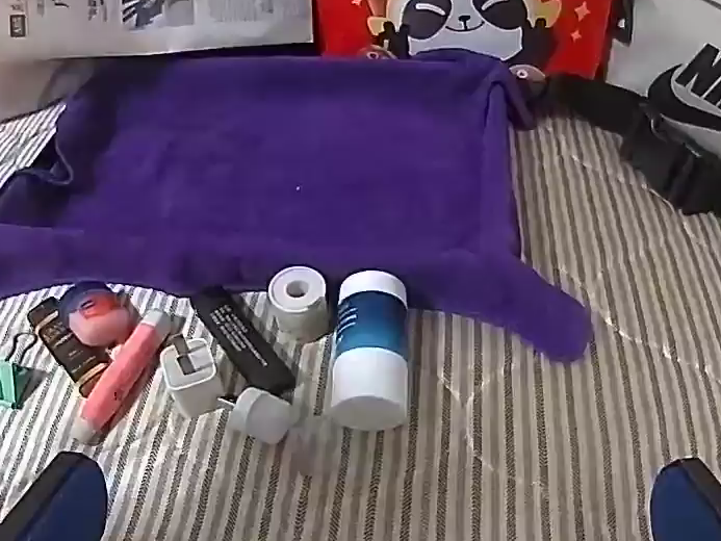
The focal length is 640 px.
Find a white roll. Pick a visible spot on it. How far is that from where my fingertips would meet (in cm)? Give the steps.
Where the fingertips would meet: at (382, 450), depth ≈ 12.9 cm
White roll: at (300, 288), depth ≈ 33.8 cm
Ahead = object depth - fingertip depth = 33.8 - 12.9 = 20.9 cm
Right of the fingertips ≈ -4.2 cm
Down from the fingertips ≈ -2.9 cm
Distance = √(ahead² + right² + down²) = √(20.9² + (-4.2)² + (-2.9)²) = 21.5 cm
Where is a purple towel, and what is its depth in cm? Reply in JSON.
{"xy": [184, 176], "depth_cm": 44.0}
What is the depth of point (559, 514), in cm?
27.2
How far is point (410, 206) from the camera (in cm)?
40.8
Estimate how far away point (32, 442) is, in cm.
30.4
